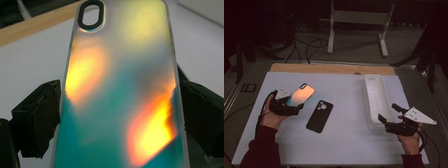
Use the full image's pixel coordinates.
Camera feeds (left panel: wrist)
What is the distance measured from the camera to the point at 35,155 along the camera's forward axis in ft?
0.23

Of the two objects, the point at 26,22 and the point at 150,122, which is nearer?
the point at 150,122

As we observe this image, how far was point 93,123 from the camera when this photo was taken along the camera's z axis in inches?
3.33

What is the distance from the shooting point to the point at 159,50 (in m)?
0.09

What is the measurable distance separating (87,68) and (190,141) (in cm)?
15.9

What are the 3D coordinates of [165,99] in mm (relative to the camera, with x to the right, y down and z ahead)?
(29, 8, 84)

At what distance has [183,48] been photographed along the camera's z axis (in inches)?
11.31

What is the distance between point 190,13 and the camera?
0.36 metres

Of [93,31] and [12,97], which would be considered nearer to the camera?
[93,31]

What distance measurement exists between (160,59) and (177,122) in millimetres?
36

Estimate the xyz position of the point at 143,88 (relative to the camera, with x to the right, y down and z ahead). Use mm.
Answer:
(18, 3, 86)

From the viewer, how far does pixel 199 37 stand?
30.7cm

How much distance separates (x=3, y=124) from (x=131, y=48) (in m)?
0.07

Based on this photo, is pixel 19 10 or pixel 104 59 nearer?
pixel 104 59

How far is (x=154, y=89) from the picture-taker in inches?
3.35

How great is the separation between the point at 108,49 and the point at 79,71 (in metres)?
0.02

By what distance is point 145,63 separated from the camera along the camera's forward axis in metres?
0.09
